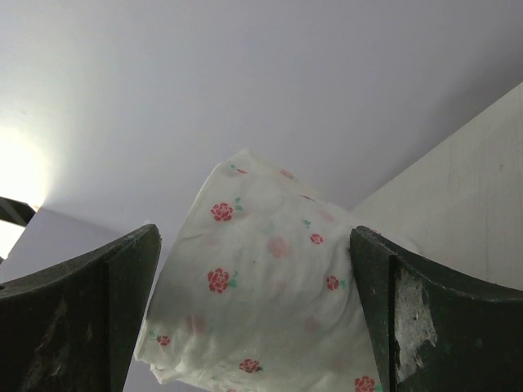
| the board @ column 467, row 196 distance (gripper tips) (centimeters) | 10 |
